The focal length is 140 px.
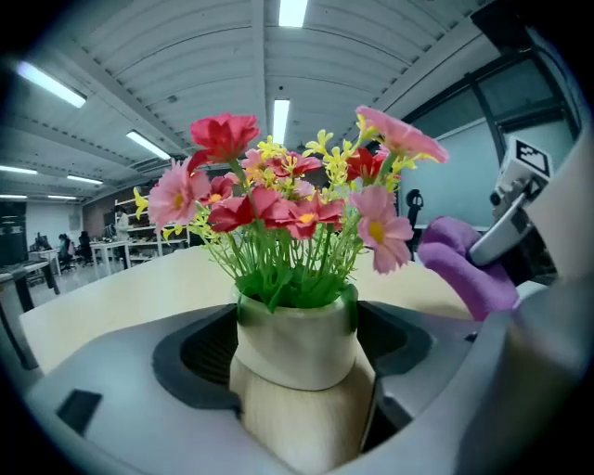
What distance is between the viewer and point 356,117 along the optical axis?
2.148 metres
